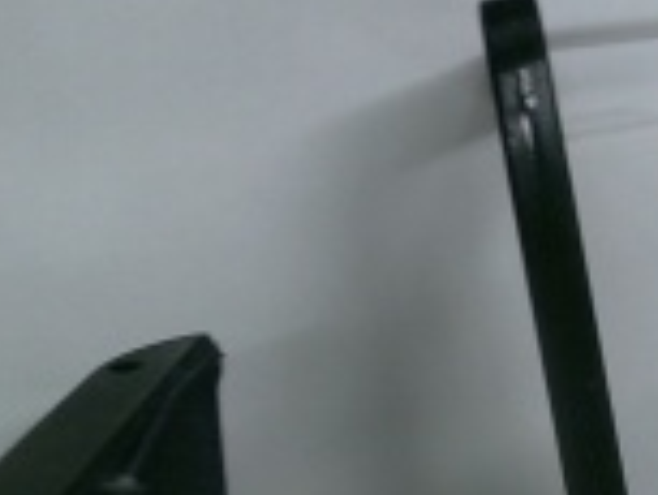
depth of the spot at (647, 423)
That's 14.3 centimetres.
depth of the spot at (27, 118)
That's 12.6 centimetres.
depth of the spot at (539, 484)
That's 13.7 centimetres.
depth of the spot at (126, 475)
That's 7.8 centimetres.
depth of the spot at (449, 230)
That's 13.6 centimetres.
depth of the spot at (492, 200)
That's 13.8 centimetres.
